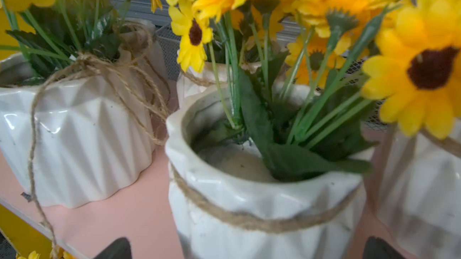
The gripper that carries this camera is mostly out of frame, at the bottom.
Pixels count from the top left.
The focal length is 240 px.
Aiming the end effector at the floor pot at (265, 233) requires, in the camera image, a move up.
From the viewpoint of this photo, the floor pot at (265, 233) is 8 cm away.
